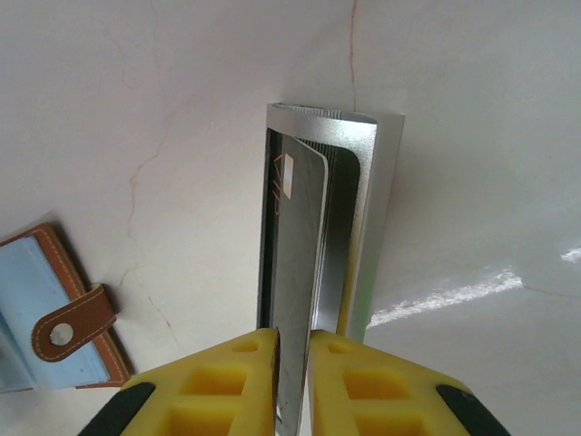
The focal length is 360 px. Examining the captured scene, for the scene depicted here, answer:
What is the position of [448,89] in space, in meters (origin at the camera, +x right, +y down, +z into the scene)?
(0.048, -0.039, 0.107)

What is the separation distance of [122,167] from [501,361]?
17.5 centimetres

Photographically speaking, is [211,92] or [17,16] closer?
[211,92]

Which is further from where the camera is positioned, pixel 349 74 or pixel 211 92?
pixel 211 92

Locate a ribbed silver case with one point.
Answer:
(368, 209)

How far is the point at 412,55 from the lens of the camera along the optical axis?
0.108m

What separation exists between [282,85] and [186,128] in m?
0.046

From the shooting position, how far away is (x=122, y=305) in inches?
7.73

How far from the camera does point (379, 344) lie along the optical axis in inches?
5.58

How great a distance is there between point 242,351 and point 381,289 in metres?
0.073

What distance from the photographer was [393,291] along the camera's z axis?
133mm

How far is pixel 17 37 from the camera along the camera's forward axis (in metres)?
0.167

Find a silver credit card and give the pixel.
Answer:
(300, 228)

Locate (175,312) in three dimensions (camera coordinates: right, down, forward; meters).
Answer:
(-0.058, 0.048, 0.181)

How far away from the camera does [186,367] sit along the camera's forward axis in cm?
7.0

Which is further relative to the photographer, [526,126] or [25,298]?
[25,298]

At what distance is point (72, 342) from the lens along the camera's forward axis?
16.8 centimetres

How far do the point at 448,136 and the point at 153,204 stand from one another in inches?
4.98

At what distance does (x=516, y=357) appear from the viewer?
12.2 centimetres
